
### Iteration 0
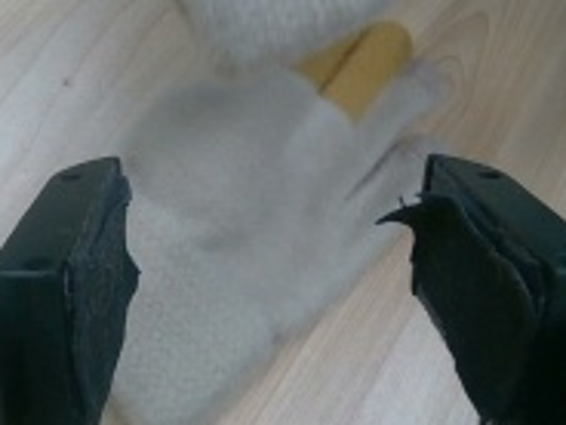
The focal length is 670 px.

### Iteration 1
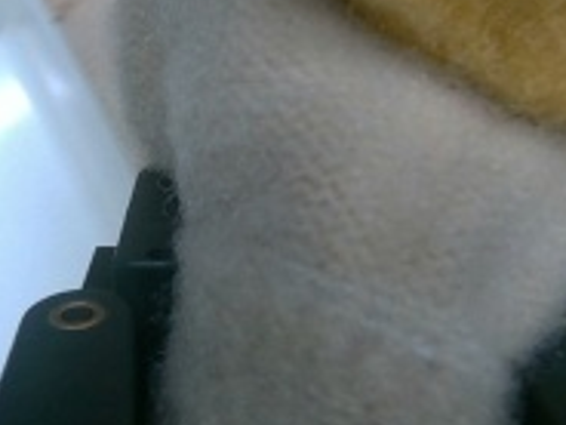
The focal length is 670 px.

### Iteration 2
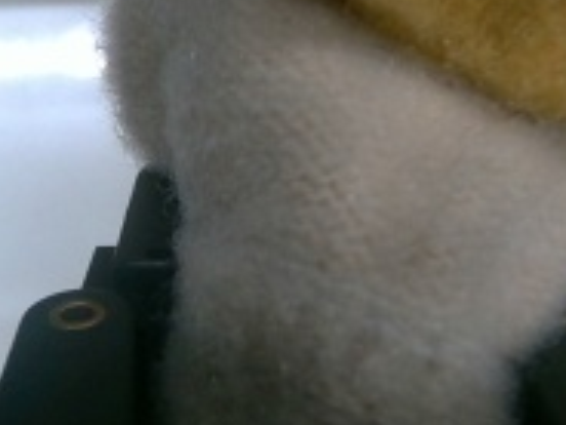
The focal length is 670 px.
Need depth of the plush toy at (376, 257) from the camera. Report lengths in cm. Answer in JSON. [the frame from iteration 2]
{"value_cm": 6.7}
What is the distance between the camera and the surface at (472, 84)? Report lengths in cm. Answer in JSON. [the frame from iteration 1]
{"value_cm": 7.1}
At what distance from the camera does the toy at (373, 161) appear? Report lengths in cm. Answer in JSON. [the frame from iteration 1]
{"value_cm": 6.7}
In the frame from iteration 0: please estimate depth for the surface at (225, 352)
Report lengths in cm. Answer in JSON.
{"value_cm": 19.8}
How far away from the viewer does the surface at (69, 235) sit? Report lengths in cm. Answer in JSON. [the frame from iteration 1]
{"value_cm": 26.4}
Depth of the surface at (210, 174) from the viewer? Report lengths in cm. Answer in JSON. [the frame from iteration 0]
{"value_cm": 24.0}
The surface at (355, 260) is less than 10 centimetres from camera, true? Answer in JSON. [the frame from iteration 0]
{"value": false}
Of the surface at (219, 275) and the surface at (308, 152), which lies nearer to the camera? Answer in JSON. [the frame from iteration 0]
{"value": "surface at (219, 275)"}
